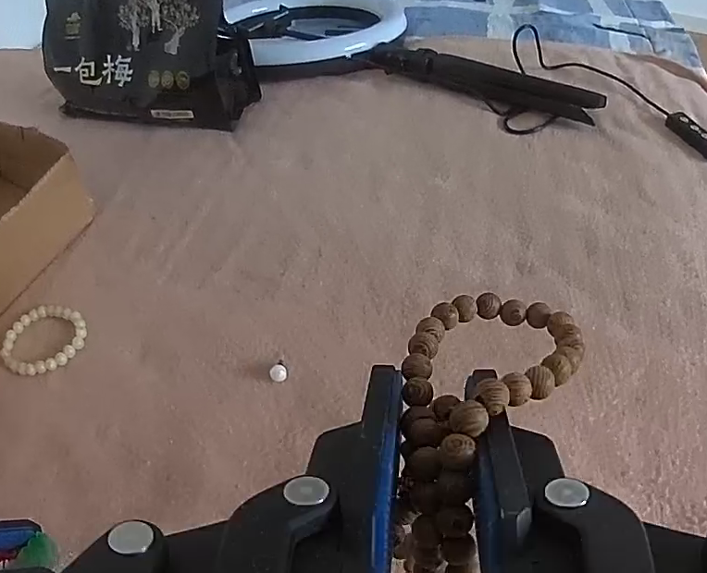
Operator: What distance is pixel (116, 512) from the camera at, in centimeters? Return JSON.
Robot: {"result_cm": 25.4}
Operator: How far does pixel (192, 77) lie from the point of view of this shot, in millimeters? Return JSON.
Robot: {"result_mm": 459}
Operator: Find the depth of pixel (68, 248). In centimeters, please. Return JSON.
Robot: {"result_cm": 39.3}
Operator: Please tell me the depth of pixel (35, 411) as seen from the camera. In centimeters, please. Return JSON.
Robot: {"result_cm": 29.7}
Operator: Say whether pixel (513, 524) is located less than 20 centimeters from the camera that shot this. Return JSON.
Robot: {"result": true}
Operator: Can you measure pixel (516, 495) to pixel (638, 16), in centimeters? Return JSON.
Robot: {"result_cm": 83.5}
